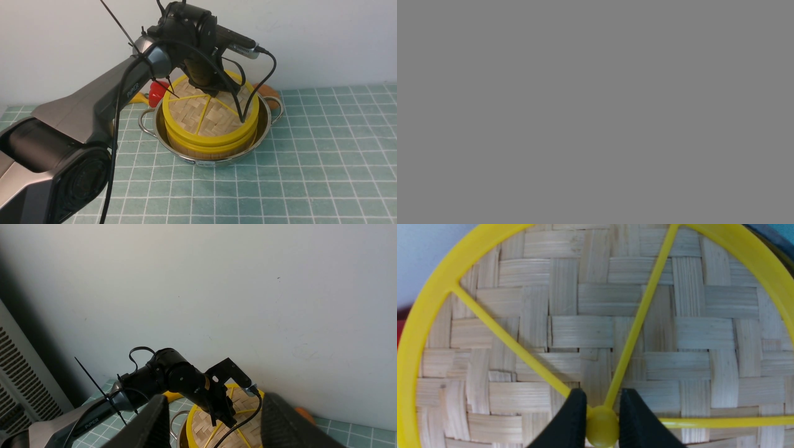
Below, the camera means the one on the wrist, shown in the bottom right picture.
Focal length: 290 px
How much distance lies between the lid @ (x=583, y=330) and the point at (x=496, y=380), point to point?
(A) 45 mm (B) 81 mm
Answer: (A)
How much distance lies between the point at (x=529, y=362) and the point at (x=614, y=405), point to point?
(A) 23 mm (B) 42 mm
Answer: (B)
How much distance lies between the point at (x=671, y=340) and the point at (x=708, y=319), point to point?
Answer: 18 mm
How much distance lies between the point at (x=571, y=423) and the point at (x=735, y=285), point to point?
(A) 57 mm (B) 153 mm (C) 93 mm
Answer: (C)
